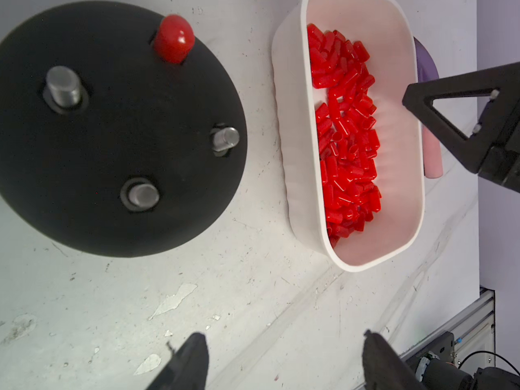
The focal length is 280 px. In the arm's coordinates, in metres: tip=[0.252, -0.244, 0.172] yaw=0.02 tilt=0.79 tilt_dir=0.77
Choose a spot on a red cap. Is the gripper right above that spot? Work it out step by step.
Red cap: pixel (175, 40)
Going straight down, the gripper lands at: (174, 267)
Error right in the picture ≈ -0.032 m
Error up in the picture ≈ 0.103 m
Picture right, in the arm's axes = (cos(yaw), sin(yaw)) = (cos(0.02), sin(0.02)) = (1.000, 0.020)
Picture up, in the arm's axes = (-sin(yaw), cos(yaw)) = (-0.020, 1.000)
Move = error right × picture right + error up × picture up = -0.032 × (1.000, 0.020) + 0.103 × (-0.020, 1.000) = (-0.034, 0.102) m
Target = tip + move = (0.252, -0.244) + (-0.034, 0.102) = (0.218, -0.142) m
Length of the move = √((-0.034)² + 0.102²) = 0.108 m
Lined up (within 0.02 m)? 0.108 ≥ 0.02, so no
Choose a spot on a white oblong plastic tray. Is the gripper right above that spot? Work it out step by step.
White oblong plastic tray: pixel (341, 4)
Going straight down, the gripper lands at: (174, 267)
Error right in the picture ≈ 0.142 m
Error up in the picture ≈ 0.230 m
Picture right, in the arm's axes = (cos(yaw), sin(yaw)) = (cos(0.02), sin(0.02)) = (1.000, 0.020)
Picture up, in the arm's axes = (-sin(yaw), cos(yaw)) = (-0.020, 1.000)
Move = error right × picture right + error up × picture up = 0.142 × (1.000, 0.020) + 0.230 × (-0.020, 1.000) = (0.137, 0.233) m
Target = tip + move = (0.252, -0.244) + (0.137, 0.233) = (0.389, -0.011) m
Length of the move = √(0.137² + 0.233²) = 0.270 m
Lined up (within 0.02 m)? 0.270 ≥ 0.02, so no
